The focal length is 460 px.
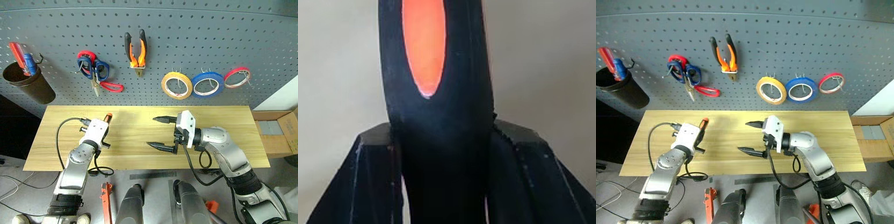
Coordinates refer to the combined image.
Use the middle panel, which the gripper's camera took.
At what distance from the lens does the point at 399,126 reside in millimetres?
94

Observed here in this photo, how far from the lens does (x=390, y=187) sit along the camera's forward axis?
2.94 inches

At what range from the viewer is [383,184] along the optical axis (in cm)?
7.5

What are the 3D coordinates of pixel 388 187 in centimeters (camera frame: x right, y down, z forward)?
(-1.0, 1.2, 7.5)

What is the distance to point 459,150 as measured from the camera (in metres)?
0.091

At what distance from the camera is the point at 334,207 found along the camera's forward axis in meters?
0.072

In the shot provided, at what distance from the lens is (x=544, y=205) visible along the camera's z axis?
72 mm

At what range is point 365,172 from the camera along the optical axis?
77mm

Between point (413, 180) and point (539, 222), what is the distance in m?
0.031

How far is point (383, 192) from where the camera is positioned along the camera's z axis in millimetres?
73

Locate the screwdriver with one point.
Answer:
(434, 97)

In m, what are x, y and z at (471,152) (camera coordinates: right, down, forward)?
(0.005, 0.008, 0.092)
